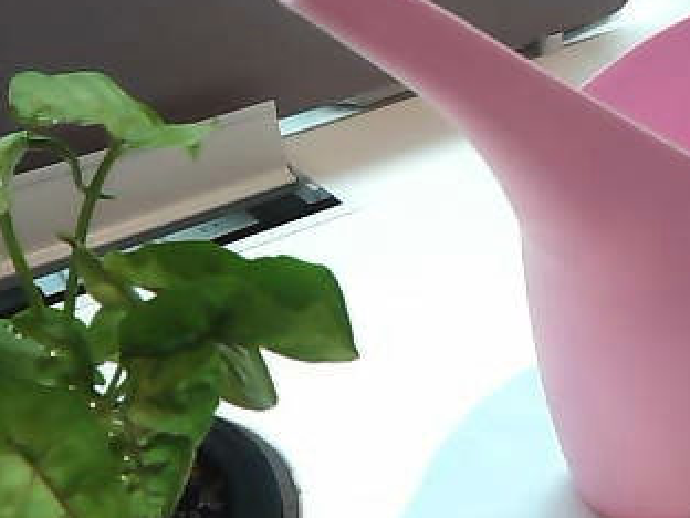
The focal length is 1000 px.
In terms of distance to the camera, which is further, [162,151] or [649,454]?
[162,151]

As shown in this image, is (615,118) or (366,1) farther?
(615,118)

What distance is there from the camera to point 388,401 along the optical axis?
0.565 metres

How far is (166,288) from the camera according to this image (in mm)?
265

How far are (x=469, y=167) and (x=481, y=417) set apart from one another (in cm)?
31.5

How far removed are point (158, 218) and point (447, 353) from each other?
0.971ft

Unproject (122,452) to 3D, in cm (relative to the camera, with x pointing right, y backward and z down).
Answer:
(-5.5, -24.5, 4.8)

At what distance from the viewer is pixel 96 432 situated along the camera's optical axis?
225mm

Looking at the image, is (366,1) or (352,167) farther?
(352,167)

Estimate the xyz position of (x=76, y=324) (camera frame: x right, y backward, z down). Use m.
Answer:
(-0.071, -0.265, 0.017)

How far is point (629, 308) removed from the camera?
367 mm

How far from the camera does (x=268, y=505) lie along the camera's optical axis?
320 millimetres

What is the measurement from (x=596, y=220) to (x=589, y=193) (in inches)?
0.48

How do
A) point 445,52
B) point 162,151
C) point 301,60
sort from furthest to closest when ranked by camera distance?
point 301,60 > point 162,151 > point 445,52

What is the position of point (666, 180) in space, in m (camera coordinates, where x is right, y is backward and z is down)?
(0.104, -0.328, -0.025)

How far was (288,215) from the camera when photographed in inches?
30.45

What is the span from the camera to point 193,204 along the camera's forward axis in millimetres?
802

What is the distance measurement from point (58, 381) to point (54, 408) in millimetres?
14

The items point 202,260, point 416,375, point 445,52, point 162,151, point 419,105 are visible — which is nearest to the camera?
point 202,260

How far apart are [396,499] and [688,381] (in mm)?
171

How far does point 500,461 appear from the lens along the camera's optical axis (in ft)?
1.679

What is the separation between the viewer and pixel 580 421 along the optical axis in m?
0.428

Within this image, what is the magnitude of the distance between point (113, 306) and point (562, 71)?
764mm
